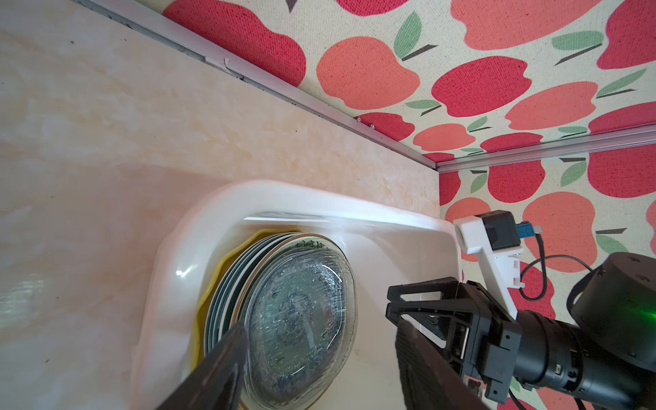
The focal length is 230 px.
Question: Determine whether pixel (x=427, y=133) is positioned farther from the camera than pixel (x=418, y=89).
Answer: yes

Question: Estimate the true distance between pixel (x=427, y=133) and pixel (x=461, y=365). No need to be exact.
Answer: 20 inches

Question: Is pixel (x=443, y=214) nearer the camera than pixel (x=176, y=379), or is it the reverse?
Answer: pixel (x=176, y=379)

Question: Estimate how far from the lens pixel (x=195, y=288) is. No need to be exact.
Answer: 3 inches

